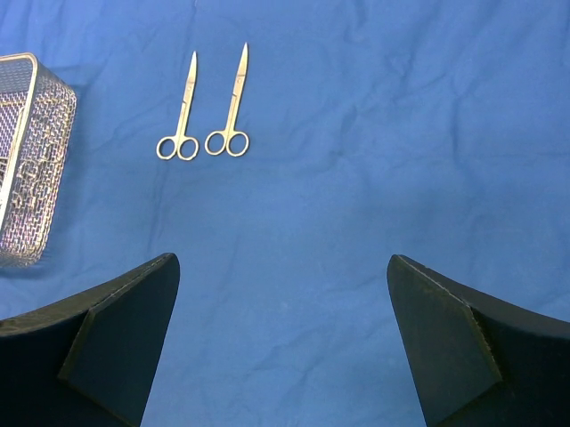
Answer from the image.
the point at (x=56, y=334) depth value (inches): 3
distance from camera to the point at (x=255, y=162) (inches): 14
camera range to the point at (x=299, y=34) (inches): 15
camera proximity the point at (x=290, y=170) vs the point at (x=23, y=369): point at (x=23, y=369)
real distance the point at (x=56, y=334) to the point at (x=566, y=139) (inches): 15
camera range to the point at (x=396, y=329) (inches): 12
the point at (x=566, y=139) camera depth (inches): 12
